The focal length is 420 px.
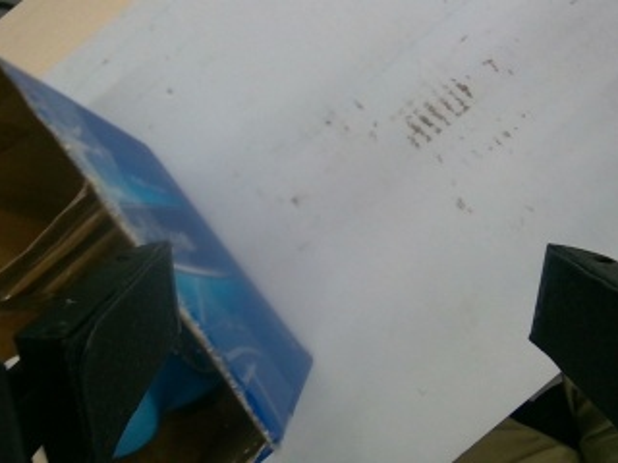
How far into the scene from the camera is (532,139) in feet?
1.193

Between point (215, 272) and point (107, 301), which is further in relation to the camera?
point (215, 272)

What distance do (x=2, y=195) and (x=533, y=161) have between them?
1.396ft

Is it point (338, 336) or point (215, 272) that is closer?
point (215, 272)

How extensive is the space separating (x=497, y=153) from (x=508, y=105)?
45 mm

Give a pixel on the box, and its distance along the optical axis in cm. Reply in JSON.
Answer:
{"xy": [211, 298], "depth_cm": 24.7}

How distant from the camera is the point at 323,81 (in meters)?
0.379

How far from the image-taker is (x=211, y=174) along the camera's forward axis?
37.8cm

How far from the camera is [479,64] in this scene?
0.371 metres

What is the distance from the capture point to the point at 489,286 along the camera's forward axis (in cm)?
35.7

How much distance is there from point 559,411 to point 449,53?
49.7 cm

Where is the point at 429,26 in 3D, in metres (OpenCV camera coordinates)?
(0.109, -0.186, 0.376)

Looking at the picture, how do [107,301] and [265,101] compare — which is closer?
[107,301]

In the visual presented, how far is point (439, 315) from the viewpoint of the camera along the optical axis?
0.357m

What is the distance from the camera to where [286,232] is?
1.214 ft

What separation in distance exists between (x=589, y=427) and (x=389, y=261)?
1.247 feet

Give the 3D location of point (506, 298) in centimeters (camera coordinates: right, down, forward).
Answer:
(16.9, 5.7, 35.5)

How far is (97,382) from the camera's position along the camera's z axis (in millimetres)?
65
